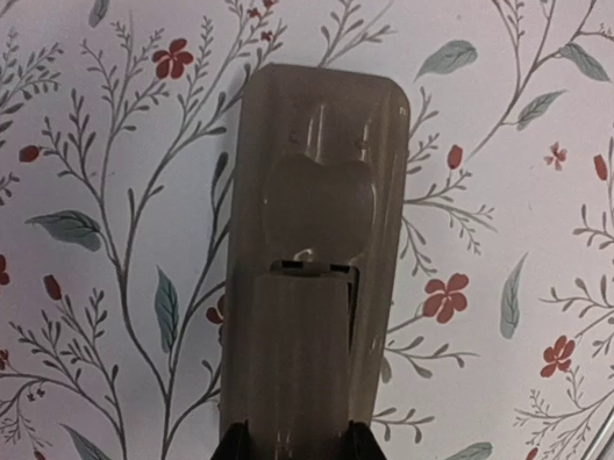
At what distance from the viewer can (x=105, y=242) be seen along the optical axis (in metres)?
0.12

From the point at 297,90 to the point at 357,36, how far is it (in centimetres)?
3.9

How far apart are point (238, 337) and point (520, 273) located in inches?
4.01

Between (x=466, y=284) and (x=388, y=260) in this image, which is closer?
(x=388, y=260)

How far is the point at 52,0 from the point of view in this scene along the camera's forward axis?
4.43 inches

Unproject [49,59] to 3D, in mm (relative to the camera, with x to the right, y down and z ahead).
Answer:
(-93, -63, 115)

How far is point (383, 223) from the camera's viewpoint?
107 millimetres

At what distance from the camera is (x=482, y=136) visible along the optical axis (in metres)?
0.13

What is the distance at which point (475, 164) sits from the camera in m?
0.13

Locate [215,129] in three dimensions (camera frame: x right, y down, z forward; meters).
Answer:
(-0.029, -0.032, 0.121)

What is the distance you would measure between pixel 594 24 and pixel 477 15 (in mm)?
64

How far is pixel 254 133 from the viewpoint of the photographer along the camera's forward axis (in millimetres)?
104

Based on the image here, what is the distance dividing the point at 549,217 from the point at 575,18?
8.8 centimetres

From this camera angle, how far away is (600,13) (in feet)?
0.41

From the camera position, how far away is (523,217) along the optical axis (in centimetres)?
13.0

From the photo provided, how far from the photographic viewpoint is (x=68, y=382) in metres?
0.12

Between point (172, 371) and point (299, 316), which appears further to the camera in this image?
point (172, 371)

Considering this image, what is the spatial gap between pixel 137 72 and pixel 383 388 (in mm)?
139

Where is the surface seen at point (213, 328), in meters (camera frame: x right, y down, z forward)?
(-0.031, 0.033, 0.126)

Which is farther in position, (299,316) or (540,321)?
(540,321)

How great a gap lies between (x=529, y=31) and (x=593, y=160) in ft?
0.19
